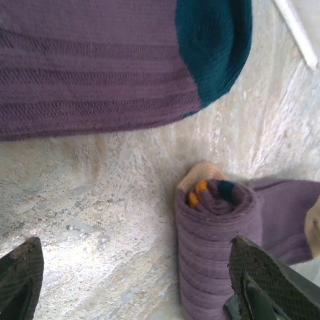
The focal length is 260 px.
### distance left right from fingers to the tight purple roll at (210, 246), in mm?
right 40mm

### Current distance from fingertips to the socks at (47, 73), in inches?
2.9in

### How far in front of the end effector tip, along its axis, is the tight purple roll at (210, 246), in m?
0.033m

